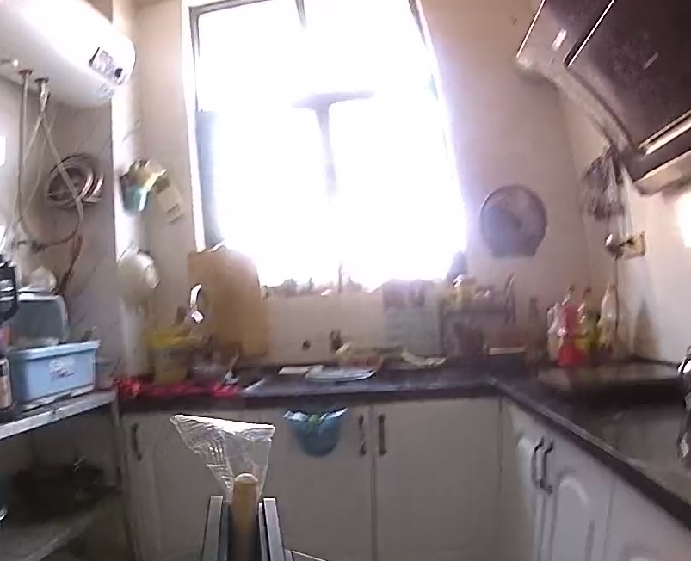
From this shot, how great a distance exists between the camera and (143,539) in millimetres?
1595

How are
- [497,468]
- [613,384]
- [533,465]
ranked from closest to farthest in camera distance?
[613,384] → [533,465] → [497,468]

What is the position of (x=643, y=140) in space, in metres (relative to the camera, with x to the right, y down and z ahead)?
(0.887, -0.446, 1.348)

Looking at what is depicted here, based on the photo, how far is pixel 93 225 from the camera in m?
1.935

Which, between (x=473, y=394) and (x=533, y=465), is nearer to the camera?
(x=533, y=465)

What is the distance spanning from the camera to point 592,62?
1286 mm

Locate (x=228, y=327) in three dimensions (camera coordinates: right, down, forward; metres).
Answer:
(-0.487, 0.193, 2.166)

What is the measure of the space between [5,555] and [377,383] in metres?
1.233

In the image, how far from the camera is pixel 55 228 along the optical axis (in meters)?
1.855

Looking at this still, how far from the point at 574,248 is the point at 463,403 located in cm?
96.2

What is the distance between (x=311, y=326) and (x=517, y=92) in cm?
141.7

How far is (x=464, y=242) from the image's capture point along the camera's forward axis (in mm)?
2166

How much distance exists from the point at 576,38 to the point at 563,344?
3.279ft

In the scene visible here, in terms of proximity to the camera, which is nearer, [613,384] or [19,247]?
[613,384]

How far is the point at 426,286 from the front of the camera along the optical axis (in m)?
2.164

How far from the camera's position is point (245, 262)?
221.3 centimetres

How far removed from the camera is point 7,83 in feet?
5.438

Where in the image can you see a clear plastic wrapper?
[225,440]
